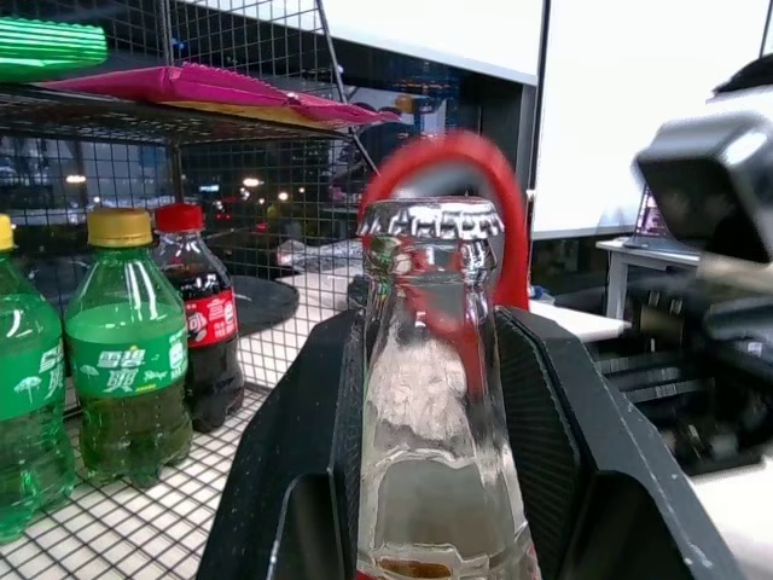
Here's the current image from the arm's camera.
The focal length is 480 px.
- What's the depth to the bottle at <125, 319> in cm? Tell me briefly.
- I'd estimate 25.4 centimetres.
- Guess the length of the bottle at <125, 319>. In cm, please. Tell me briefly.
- 15.8 centimetres.
